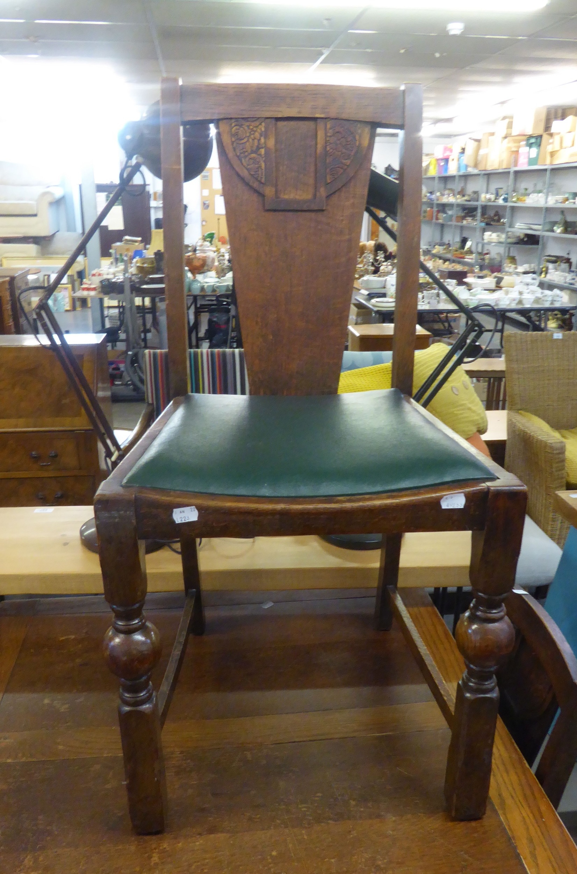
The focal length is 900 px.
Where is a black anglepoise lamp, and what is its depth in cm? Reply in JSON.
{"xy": [43, 313], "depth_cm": 154.4}
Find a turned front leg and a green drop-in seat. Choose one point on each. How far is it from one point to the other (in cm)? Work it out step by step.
Turned front leg: at (484, 653), depth: about 103.6 cm
Green drop-in seat: at (301, 446), depth: about 109.0 cm
Offset across the image: about 31.8 cm
Depth offset = 109.0 - 103.6 = 5.4 cm
Distance = sqrt(offset across the image^2 + depth offset^2) = sqrt(31.8^2 + 5.4^2) = 32.3 cm
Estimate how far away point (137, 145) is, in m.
1.436
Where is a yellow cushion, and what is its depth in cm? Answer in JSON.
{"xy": [447, 399], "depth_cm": 206.2}
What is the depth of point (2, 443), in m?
2.388
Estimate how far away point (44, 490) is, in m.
2.489
